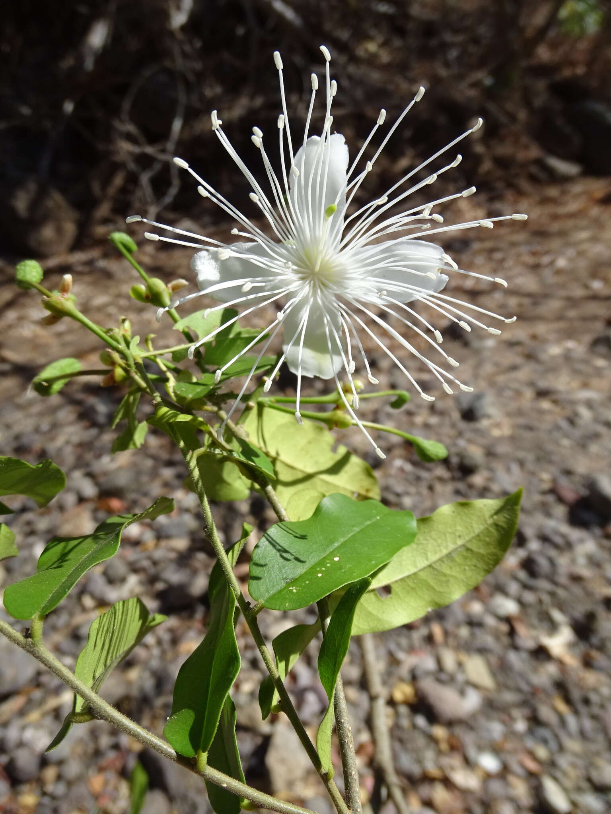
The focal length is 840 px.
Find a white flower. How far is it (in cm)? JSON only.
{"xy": [332, 254], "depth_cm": 18.5}
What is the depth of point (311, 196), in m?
0.180
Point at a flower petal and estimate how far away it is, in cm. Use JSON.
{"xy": [314, 179], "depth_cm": 18.1}
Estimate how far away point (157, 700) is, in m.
0.277
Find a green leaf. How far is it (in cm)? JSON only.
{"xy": [208, 670], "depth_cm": 14.5}
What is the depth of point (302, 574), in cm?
15.0
